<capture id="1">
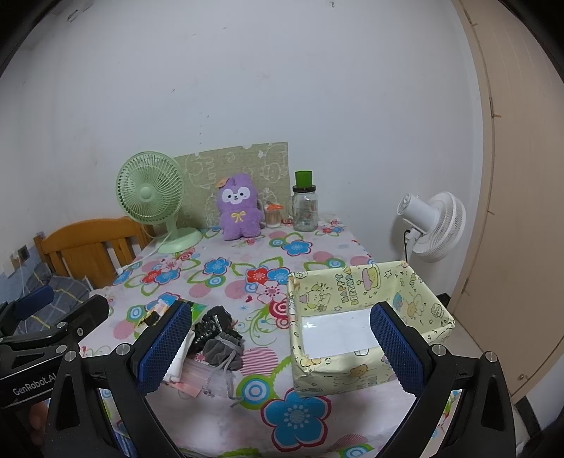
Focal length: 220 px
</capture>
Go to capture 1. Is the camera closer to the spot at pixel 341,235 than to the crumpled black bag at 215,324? no
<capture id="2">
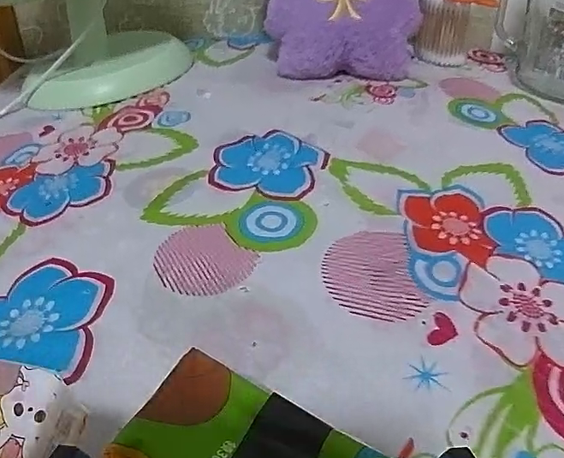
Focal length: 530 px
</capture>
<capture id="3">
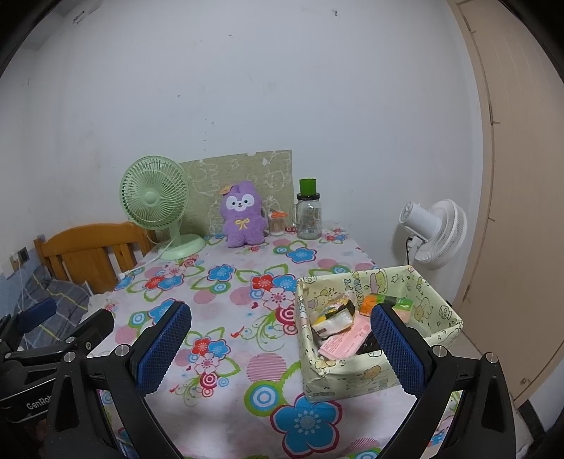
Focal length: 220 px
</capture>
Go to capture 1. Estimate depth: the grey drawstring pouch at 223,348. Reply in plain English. Estimated at 11.0 inches.
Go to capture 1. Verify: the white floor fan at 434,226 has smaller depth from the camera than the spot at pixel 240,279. no
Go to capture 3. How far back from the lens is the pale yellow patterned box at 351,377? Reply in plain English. 7.0 inches.
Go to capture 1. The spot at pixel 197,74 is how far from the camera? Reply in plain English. It's 22.1 inches away.
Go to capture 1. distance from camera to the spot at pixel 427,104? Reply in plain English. The spot at pixel 427,104 sits about 25.3 inches away.
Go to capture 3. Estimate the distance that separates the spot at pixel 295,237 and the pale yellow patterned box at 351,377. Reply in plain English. That's roughly 22.4 inches.
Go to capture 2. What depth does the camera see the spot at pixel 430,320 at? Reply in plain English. I'd say 9.2 inches.
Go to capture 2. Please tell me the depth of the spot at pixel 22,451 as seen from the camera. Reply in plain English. Its depth is about 4.3 inches.
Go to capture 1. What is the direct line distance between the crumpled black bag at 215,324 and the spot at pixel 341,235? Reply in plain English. Estimated: 18.3 inches.
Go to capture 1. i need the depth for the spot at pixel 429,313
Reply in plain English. Somewhere near 9.2 inches.
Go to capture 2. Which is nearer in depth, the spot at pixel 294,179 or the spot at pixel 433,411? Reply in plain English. It's the spot at pixel 433,411.
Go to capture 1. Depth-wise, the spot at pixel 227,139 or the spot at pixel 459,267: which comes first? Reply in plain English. The spot at pixel 227,139, it seems.
